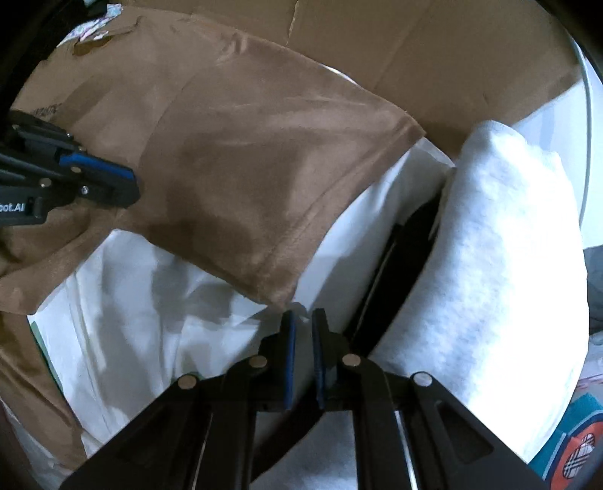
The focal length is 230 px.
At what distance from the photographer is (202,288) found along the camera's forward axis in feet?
0.524

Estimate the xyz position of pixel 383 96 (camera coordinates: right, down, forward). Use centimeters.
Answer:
(8.2, -16.4, 19.7)

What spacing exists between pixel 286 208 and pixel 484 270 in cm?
12.8

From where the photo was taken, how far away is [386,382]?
0.206ft

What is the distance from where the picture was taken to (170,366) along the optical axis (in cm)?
14.1

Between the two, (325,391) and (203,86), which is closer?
(325,391)

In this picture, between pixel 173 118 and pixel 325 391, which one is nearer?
pixel 325 391

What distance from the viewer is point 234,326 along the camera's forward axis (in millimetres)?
159

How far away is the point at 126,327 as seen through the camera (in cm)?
14.0

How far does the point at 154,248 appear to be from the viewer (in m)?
0.161

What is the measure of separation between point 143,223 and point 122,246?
3.4 cm

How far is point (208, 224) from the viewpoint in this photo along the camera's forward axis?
0.150 metres

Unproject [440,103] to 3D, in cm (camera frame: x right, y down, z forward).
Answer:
(12.8, -14.2, 16.1)

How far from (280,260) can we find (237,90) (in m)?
0.159

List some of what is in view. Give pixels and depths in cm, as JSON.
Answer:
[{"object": "white cloth", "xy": [143, 302], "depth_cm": 15.0}]

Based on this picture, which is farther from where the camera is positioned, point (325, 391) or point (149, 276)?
point (149, 276)

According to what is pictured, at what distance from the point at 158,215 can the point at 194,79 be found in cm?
15.0

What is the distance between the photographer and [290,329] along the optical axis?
0.100 m
